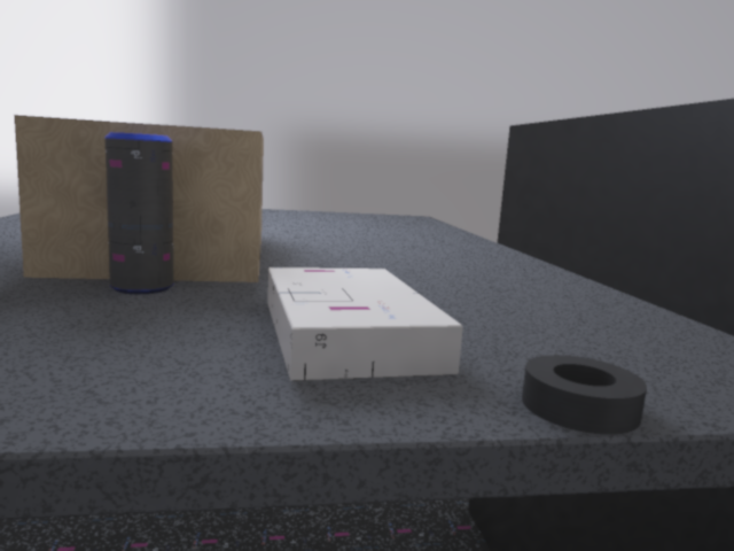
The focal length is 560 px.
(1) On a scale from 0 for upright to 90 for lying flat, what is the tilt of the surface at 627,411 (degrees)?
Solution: 0°.
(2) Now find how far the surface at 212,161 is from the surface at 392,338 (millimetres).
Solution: 291 millimeters.
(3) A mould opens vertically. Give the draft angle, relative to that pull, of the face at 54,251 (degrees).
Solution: 0°.
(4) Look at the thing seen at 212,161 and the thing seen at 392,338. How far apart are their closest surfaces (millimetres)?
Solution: 83 millimeters.
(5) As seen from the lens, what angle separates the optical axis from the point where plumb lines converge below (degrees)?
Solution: 78°.
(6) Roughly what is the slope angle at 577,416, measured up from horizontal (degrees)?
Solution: 90°.
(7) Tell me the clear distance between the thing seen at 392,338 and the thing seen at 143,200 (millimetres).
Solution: 94 millimeters.
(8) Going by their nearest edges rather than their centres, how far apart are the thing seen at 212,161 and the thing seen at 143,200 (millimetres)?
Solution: 9 millimeters.
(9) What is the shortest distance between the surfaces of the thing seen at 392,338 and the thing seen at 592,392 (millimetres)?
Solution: 40 millimeters.
